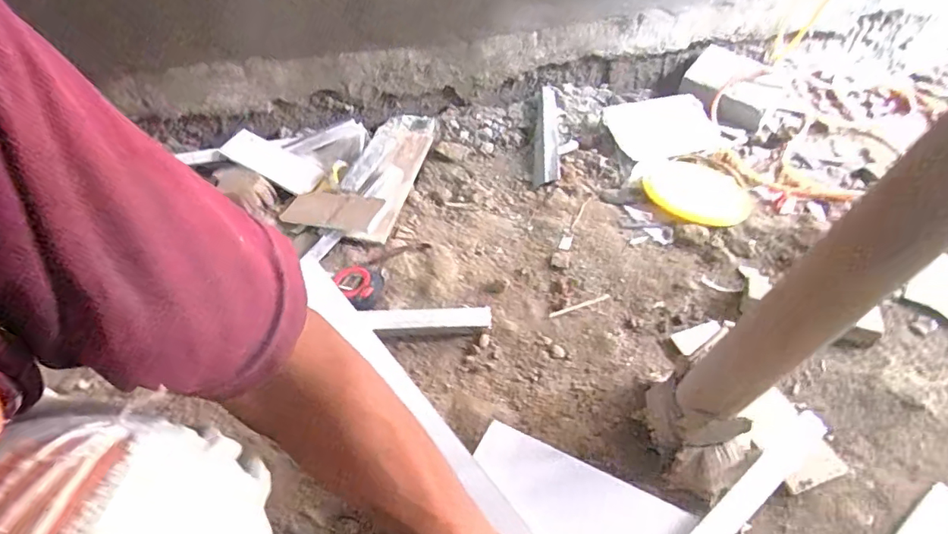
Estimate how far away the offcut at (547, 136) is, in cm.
109.9
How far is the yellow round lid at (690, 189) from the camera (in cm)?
99.8
